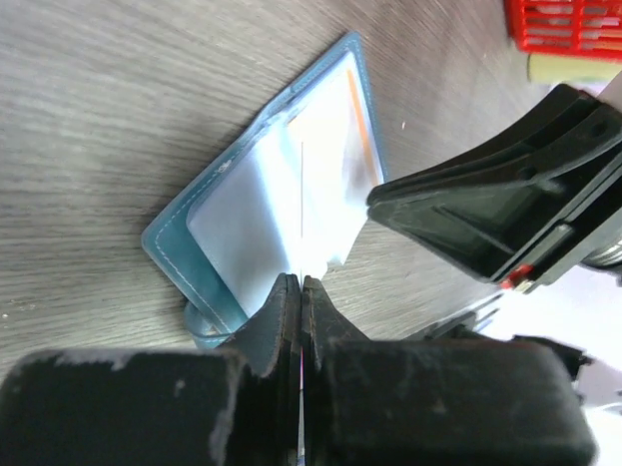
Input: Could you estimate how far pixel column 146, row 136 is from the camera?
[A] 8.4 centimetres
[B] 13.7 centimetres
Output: B
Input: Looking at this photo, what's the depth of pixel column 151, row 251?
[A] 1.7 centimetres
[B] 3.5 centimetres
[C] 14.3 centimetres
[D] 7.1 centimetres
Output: C
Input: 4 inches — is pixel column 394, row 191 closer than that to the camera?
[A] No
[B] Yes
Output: A
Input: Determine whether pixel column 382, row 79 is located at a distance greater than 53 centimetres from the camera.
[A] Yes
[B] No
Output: B
